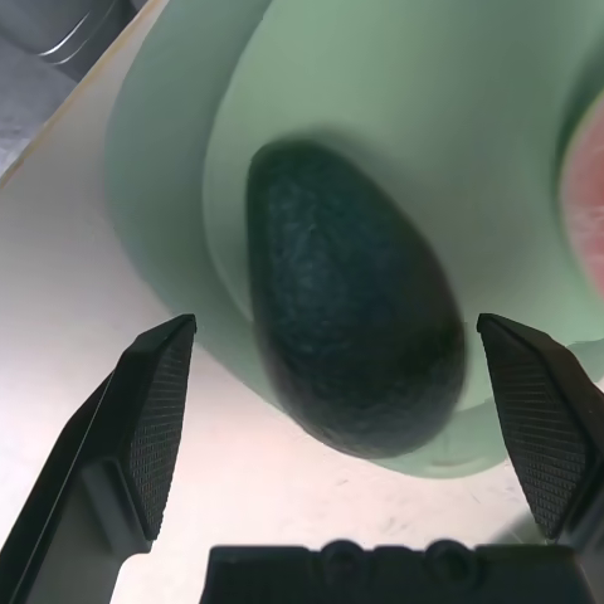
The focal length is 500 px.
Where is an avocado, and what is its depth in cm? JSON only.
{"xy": [354, 313], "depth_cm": 13.1}
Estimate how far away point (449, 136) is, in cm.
16.6
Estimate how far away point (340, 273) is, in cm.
12.9
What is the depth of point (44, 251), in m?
0.154
